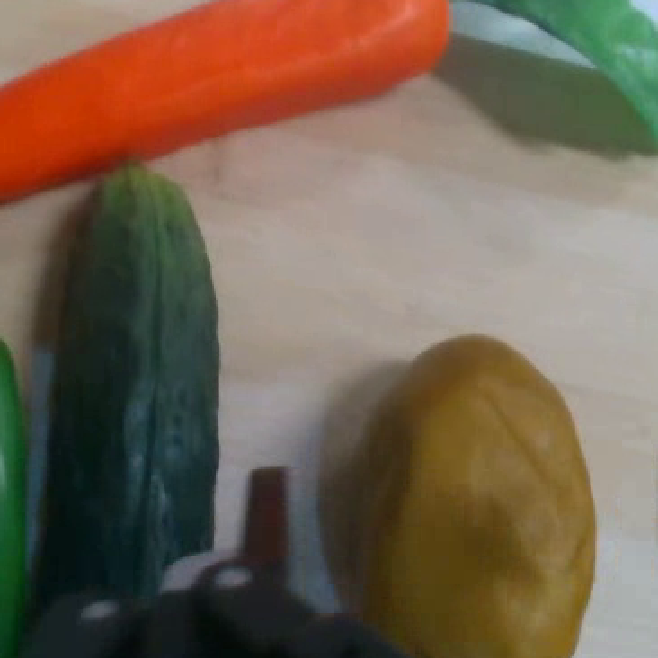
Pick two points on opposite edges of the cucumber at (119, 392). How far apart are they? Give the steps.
Real size ≈ 3.9 cm
Edge pixels: (52, 386), (217, 401)
Apparent size = sqrt((217 - 52)^2 + (401 - 386)^2) = 166 px
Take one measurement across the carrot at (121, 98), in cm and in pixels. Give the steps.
Real size ≈ 3.0 cm
Edge pixels: (100, 44), (144, 156)
Apparent size = sqrt((144 - 100)^2 + (156 - 44)^2) = 120 px
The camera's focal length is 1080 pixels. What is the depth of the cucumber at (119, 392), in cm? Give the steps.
Distance from the camera = focal length * real size / apparent size = 1080 * 3.9 / 166 = 25.4 cm
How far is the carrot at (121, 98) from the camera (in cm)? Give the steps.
Distance from the camera = focal length * real size / apparent size = 1080 * 3.0 / 120 = 27.0 cm
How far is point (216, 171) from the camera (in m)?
0.30
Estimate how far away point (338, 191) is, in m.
0.31
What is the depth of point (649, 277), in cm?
32.6
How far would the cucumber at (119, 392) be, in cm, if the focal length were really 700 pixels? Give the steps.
Distance from the camera = focal length * real size / apparent size = 700 * 3.9 / 166 = 16.4 cm
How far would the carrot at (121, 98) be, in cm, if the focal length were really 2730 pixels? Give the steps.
Distance from the camera = focal length * real size / apparent size = 2730 * 3.0 / 120 = 68.2 cm
